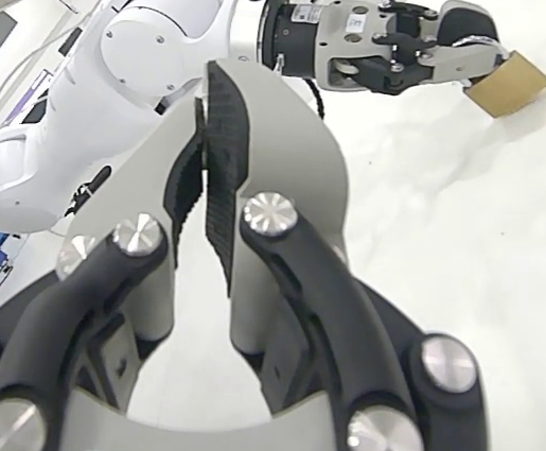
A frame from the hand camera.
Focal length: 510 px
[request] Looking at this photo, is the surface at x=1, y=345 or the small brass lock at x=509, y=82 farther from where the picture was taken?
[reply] The small brass lock at x=509, y=82
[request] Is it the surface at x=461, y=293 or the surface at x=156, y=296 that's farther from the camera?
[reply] The surface at x=461, y=293
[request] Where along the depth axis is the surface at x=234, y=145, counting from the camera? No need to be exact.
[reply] 105 millimeters
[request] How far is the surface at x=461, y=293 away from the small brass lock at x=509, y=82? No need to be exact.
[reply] 147 millimeters
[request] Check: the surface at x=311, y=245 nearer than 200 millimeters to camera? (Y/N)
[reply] Y
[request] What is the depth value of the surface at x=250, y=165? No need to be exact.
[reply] 99 millimeters
